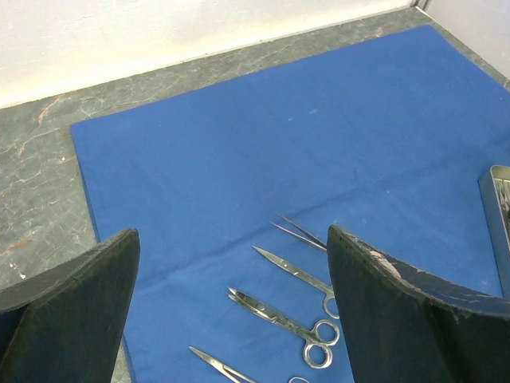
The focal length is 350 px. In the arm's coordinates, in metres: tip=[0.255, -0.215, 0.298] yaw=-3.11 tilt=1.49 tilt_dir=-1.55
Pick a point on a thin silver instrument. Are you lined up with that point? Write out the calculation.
Thin silver instrument: pixel (206, 357)
Spot straight below the gripper: (230, 353)
Error right in the image ~ -0.026 m
Error up in the image ~ -0.003 m
Image right, in the arm's axes = (cos(yaw), sin(yaw)) = (cos(-3.11), sin(-3.11)) = (-1.000, -0.032)
Image up, in the arm's axes = (-sin(yaw), cos(yaw)) = (0.032, -1.000)
Move = error right * image right + error up * image up = -0.026 * (-1.000, -0.032) + (-0.003) * (0.032, -1.000) = (0.026, 0.004) m
New position = tip + move = (0.255, -0.215) + (0.026, 0.004) = (0.281, -0.211) m
Distance to move = sqrt(0.026**2 + 0.004**2) = 0.026 m
Lined up (within 0.02 m)? 0.026 >= 0.02, so no
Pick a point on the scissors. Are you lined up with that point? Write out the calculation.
Scissors: pixel (267, 313)
Spot straight below the gripper: (230, 353)
Error right in the image ~ 0.043 m
Error up in the image ~ 0.043 m
Image right, in the arm's axes = (cos(yaw), sin(yaw)) = (cos(-3.11), sin(-3.11)) = (-1.000, -0.032)
Image up, in the arm's axes = (-sin(yaw), cos(yaw)) = (0.032, -1.000)
Move = error right * image right + error up * image up = 0.043 * (-1.000, -0.032) + 0.043 * (0.032, -1.000) = (-0.042, -0.044) m
New position = tip + move = (0.255, -0.215) + (-0.042, -0.044) = (0.213, -0.259) m
Distance to move = sqrt((-0.042)**2 + (-0.044)**2) = 0.061 m
Lined up (within 0.02 m)? 0.061 >= 0.02, so no
